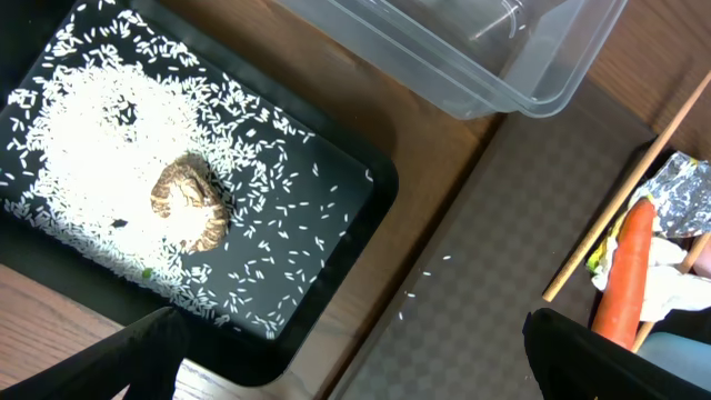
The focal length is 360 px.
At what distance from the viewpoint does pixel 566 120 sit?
1.007 ft

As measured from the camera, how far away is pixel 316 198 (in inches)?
11.03

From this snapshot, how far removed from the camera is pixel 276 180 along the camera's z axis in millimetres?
275

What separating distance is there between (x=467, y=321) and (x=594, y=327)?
4.60 inches

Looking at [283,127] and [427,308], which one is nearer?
[283,127]

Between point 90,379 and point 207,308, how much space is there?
0.227 meters

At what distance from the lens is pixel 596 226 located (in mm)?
306

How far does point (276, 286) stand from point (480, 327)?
0.575 ft

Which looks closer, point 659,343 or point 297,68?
point 297,68

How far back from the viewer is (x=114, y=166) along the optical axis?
0.257m

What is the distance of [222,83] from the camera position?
0.868ft

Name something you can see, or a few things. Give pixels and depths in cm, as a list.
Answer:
- black tray (378, 206): 28.2 cm
- rice (78, 146): 25.3 cm
- brown scrap (191, 202): 24.5 cm

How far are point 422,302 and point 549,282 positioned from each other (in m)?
0.116

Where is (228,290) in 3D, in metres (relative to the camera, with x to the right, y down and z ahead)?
(-0.099, 0.069, 0.275)

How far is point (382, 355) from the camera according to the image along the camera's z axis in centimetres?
29.5

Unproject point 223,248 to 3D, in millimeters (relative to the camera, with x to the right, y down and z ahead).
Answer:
(-101, 36, 272)

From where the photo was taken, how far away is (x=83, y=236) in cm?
25.7
